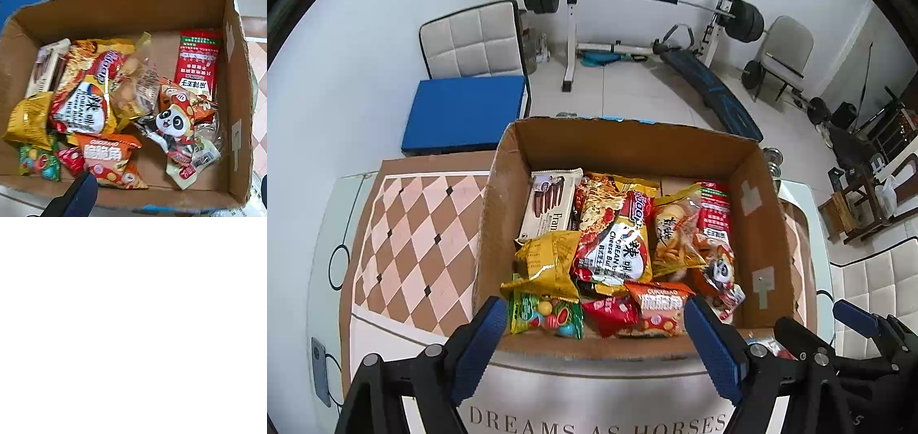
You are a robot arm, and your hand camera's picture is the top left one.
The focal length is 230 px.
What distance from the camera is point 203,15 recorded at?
10.86 inches

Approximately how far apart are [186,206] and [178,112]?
10.1cm

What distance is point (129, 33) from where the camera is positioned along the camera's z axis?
0.330 meters

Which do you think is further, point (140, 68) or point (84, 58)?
point (84, 58)

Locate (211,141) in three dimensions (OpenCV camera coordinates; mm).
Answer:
(96, 40, 265)

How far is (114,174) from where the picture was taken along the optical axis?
0.246 m

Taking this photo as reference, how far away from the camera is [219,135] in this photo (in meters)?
0.264

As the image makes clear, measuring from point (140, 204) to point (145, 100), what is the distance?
0.389ft

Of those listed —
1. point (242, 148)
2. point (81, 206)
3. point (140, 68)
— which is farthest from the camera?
point (140, 68)

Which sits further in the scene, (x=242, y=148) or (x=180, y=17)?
(x=180, y=17)

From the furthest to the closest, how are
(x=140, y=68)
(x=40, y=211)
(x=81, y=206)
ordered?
(x=40, y=211) → (x=140, y=68) → (x=81, y=206)

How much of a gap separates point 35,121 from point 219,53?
0.869 ft

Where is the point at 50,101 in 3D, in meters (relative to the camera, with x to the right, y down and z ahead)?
(-0.117, -0.009, 0.300)

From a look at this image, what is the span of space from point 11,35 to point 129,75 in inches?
8.63

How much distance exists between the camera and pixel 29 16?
0.310 meters

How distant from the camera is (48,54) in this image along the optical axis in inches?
13.39

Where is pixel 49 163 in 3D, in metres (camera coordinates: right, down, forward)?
(-0.122, 0.075, 0.297)

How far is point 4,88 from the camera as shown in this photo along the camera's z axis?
0.310 m

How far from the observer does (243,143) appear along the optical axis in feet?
0.602

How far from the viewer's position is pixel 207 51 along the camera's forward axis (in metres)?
0.290

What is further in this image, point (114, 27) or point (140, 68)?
point (114, 27)

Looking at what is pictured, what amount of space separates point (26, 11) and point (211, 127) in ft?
1.049
